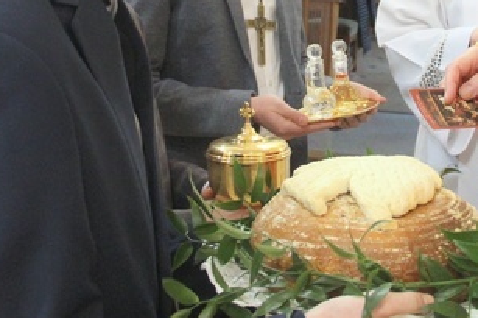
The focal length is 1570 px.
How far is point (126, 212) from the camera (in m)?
1.972
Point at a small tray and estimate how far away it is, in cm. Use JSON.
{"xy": [347, 111], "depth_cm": 303.1}
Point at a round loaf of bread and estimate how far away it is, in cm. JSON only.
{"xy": [363, 233], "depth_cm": 200.8}
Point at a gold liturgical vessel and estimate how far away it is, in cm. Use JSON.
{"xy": [248, 161], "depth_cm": 257.0}
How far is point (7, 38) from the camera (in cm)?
185.2
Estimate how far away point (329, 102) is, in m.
3.044
